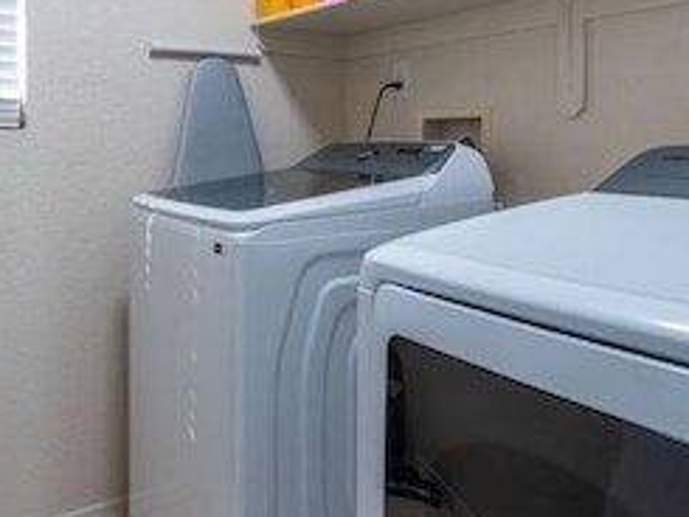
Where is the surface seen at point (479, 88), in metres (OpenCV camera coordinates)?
(0.41, -0.53, 1.98)

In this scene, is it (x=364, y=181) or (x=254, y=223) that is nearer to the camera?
(x=254, y=223)

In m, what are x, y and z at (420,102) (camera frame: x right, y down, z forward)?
(0.26, -0.54, 2.24)

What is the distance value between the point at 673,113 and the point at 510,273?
968mm

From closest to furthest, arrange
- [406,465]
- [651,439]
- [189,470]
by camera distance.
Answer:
[651,439] < [406,465] < [189,470]

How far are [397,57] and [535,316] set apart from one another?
1.78 m

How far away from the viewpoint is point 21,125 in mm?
2056

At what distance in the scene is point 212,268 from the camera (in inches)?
59.2

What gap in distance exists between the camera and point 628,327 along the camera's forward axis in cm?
63

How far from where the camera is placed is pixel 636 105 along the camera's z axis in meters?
1.55

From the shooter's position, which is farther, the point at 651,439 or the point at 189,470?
the point at 189,470

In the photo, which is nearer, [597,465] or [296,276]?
[597,465]

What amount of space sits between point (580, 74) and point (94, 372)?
173cm

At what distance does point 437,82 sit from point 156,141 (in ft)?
3.15

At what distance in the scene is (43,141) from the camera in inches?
82.7

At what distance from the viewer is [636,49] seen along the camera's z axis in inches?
60.2

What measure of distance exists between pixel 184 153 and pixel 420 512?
1.59 metres

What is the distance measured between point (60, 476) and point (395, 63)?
1.71m

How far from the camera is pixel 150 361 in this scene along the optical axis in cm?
188

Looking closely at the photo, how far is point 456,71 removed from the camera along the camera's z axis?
206 centimetres

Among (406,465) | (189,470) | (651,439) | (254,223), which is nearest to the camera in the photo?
(651,439)

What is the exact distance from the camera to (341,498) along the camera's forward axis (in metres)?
1.67

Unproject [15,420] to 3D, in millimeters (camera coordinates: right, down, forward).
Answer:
(-968, 447, 2192)
